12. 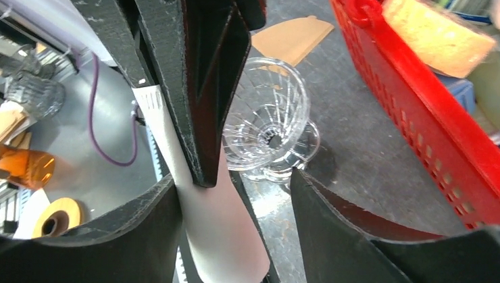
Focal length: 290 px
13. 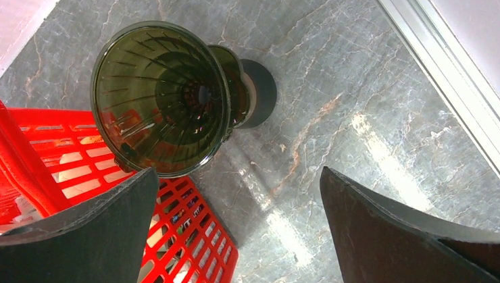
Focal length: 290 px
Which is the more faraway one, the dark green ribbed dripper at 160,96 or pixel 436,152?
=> pixel 436,152
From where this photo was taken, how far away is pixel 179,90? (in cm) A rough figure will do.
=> 26 centimetres
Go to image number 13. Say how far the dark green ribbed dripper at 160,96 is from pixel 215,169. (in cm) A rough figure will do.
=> 20 centimetres
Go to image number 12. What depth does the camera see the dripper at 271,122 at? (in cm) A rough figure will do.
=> 31 centimetres
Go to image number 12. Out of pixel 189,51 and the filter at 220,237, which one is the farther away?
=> the filter at 220,237
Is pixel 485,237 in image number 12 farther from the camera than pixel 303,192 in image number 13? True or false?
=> false
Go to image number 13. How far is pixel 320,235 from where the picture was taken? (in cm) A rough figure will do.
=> 40 centimetres
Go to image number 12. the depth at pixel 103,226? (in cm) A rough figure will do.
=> 8 centimetres
